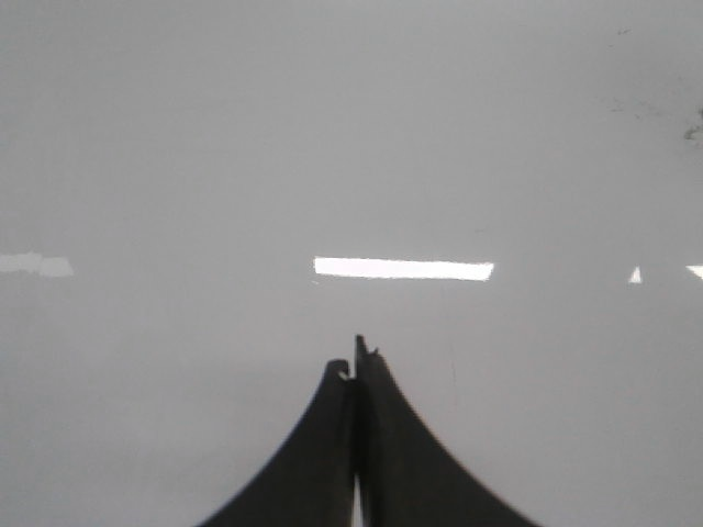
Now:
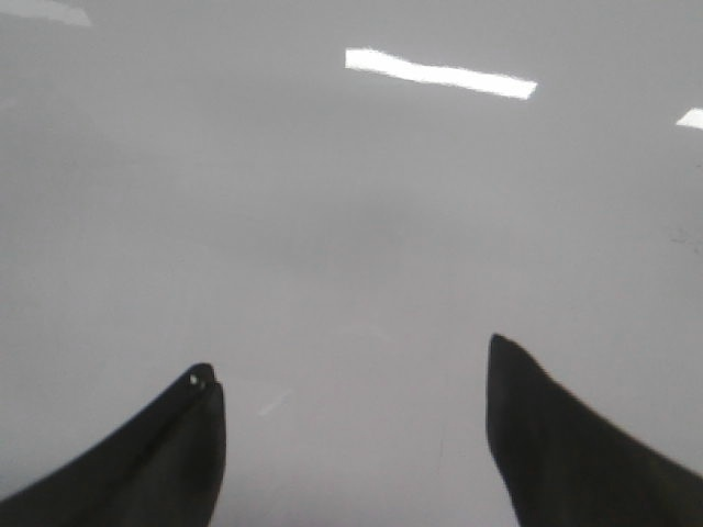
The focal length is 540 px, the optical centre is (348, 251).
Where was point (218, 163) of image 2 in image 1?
[189, 104]
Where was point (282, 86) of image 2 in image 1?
[243, 33]
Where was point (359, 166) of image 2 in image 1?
[319, 88]
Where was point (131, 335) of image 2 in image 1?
[103, 291]
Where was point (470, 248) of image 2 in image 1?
[435, 146]
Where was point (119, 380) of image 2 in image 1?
[88, 347]
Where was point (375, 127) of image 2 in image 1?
[328, 54]
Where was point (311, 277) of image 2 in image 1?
[287, 198]
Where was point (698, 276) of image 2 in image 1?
[650, 137]
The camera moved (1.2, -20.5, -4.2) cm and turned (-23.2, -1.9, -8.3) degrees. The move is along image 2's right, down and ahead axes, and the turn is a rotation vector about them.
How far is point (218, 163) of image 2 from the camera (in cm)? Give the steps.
Same point in image 1: (189, 104)
Lens distortion: small
With the camera's turn undone = (189, 104) rotated by (23.2, 1.9, 8.3) degrees = (219, -202)
Shift in y = -202 - 163 = -365 px
Pixels from centre = -202 - 251 = -453 px
Depth = (focal length * move down - pixels from centre * move ahead) / shift = (540 * (-20.5) - (-453) * (-4.2)) / (-365) = (-11070 - 1902.6) / (-365) = -12972.6 / (-365) = 35.5 cm
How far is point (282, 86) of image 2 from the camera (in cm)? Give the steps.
Same point in image 1: (243, 33)
Lens distortion: small
With the camera's turn undone = (243, 33) rotated by (23.2, 1.9, 8.3) degrees = (293, -307)
Shift in y = -307 - 86 = -393 px
Pixels from centre = -307 - 251 = -558 px
Depth = (focal length * move down - pixels from centre * move ahead) / shift = (540 * (-20.5) - (-558) * (-4.2)) / (-393) = (-11070 - 2343.6) / (-393) = -13413.6 / (-393) = 34.1 cm
